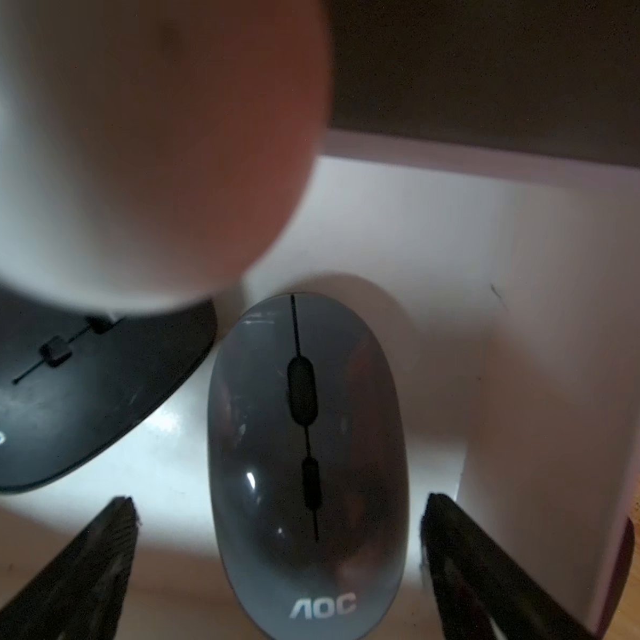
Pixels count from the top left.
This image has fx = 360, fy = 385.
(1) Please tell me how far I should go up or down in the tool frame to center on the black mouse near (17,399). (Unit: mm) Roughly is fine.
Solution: Up 24 millimeters.
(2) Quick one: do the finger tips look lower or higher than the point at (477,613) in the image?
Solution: Higher.
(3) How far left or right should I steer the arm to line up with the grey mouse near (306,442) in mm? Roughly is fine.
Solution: Right 6 millimeters.
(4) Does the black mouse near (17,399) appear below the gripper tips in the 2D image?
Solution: No.
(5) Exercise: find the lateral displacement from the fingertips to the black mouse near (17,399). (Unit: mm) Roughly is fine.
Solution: Left 73 millimeters.
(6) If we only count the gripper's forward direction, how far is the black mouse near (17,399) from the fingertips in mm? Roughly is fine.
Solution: 15 millimeters.
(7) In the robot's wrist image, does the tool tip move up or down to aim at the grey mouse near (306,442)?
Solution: Up.
